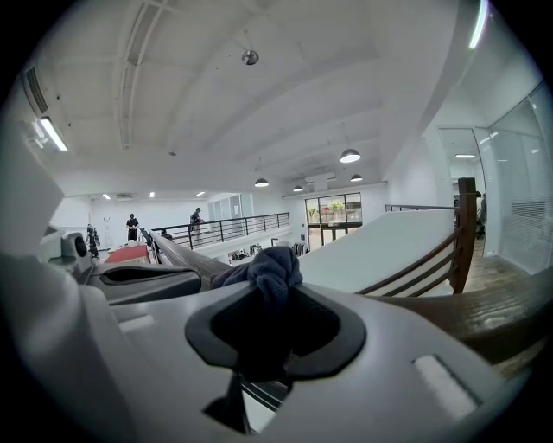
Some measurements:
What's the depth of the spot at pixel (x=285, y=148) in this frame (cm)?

I'd say 436 cm.

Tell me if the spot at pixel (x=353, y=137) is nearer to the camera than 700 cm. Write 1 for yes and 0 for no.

1

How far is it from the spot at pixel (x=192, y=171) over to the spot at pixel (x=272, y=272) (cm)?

Straight line: 511 cm.

